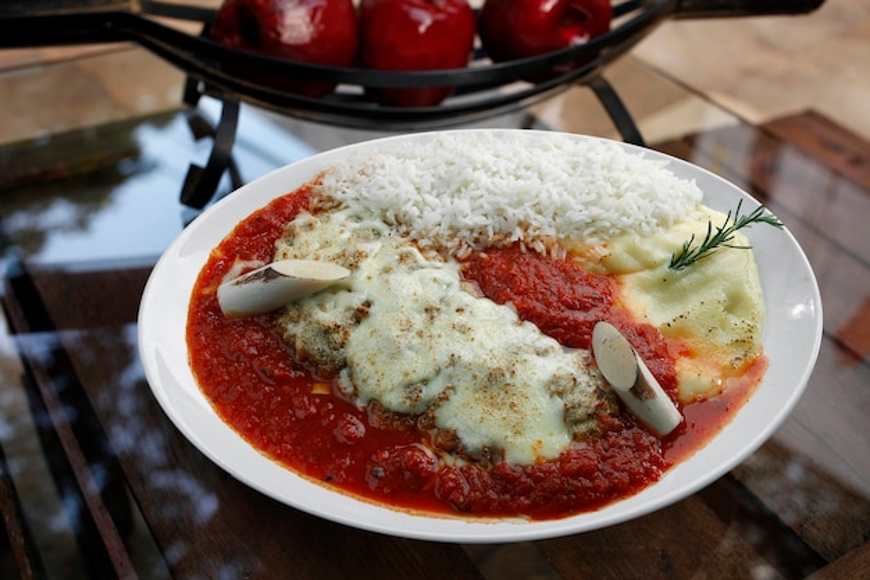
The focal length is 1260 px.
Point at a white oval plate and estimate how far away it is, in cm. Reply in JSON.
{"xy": [384, 519], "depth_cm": 54.7}
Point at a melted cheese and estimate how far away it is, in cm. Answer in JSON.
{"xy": [435, 345], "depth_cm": 59.8}
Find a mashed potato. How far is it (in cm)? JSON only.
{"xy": [694, 302], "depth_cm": 63.8}
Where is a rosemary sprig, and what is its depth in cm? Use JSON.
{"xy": [720, 237], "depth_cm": 64.5}
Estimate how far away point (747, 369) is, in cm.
60.5
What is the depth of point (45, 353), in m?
0.708
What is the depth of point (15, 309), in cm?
74.0
